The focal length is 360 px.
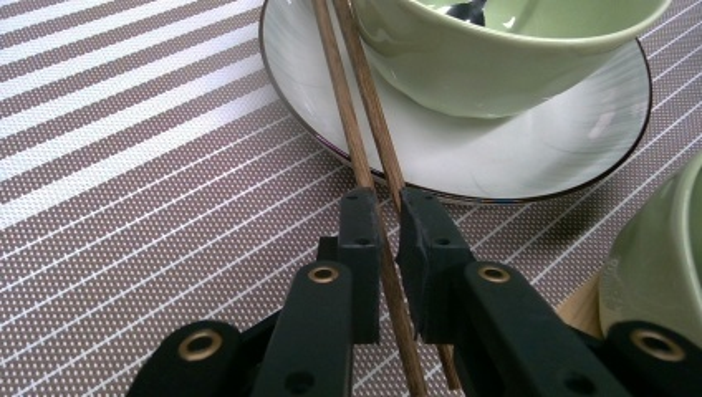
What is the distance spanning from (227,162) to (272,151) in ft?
0.068

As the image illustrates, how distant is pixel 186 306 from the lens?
134mm

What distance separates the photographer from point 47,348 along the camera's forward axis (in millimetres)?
125

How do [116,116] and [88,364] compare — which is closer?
[88,364]

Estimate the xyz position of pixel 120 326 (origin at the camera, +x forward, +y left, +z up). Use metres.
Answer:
(0.129, 0.084, -0.046)

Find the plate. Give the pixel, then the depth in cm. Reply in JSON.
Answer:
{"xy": [528, 156], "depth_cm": 16.6}

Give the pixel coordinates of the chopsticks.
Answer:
[355,124]

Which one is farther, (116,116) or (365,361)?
(116,116)

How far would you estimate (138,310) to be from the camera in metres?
0.132

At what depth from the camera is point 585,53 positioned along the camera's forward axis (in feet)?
0.361

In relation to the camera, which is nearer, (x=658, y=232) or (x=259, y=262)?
(x=658, y=232)

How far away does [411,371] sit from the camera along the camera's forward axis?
3.76 inches

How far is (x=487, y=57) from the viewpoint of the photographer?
0.113 metres

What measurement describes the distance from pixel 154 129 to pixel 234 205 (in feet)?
0.186

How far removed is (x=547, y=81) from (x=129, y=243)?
0.168 meters

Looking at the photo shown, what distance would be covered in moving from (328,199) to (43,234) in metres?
0.115

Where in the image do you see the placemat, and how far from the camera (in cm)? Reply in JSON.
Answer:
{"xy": [164, 215], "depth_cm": 14.9}

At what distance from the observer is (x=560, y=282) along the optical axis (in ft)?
0.490

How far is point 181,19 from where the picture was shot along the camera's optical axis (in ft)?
0.663

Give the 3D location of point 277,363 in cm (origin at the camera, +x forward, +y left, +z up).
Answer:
(5.0, 1.0, -2.3)
